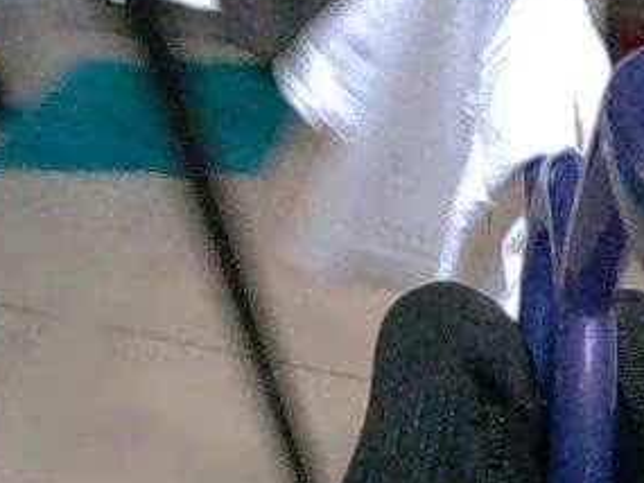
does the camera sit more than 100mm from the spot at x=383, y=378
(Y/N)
N
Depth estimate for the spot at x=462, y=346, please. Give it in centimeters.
7.6cm
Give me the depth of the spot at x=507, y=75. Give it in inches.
5.1in
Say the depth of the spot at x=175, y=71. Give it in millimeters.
466mm
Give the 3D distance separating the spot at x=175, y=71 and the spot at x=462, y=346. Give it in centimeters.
40.9cm
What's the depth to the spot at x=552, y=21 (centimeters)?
13.5cm
